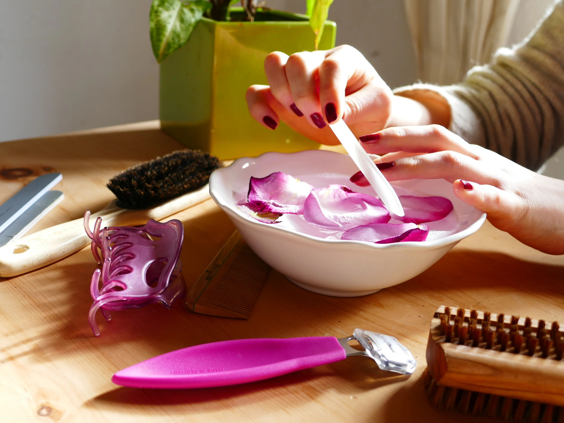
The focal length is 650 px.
depth order the white nail file at (9, 235) vs the ceramic bowl at (321, 247) - farther: the white nail file
more distant of the brush with dark bristles at (128, 209) / the pink handled tool: the brush with dark bristles
depth reading for the purple hair claw clip: 0.366 m
point (524, 1) observed depth: 0.768 m
camera range to the green ceramic planter: 0.562 m
